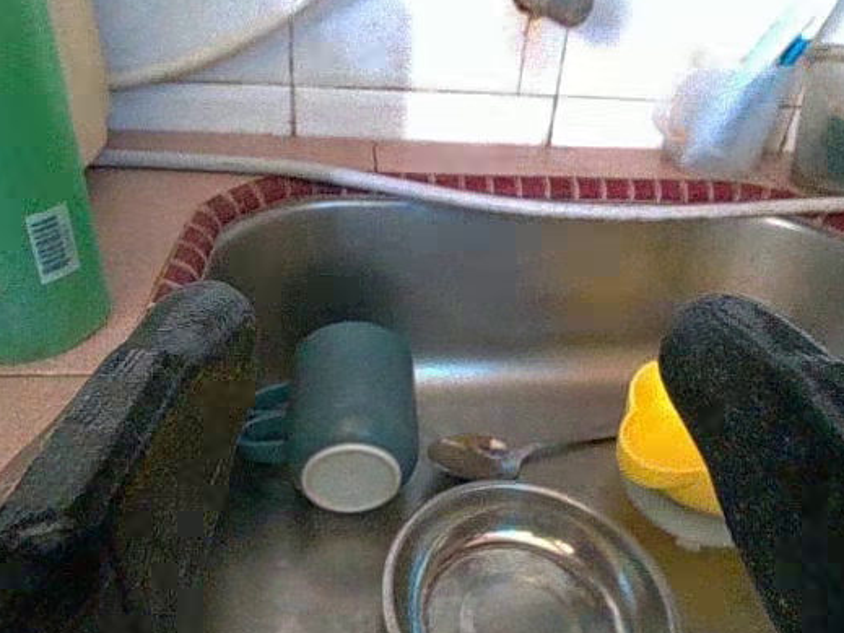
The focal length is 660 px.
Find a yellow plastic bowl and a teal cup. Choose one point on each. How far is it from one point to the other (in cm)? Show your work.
Yellow plastic bowl: at (659, 456), depth: about 36.5 cm
Teal cup: at (340, 423), depth: about 35.4 cm
Difference across the image: about 17.8 cm
Depth difference = 36.5 - 35.4 = 1.1 cm
Straight-line distance = sqrt(difference across the image^2 + depth difference^2) = sqrt(17.8^2 + 1.1^2) = 17.8 cm
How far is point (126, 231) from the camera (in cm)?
32.9
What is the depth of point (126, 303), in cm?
27.6
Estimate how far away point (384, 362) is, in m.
0.396
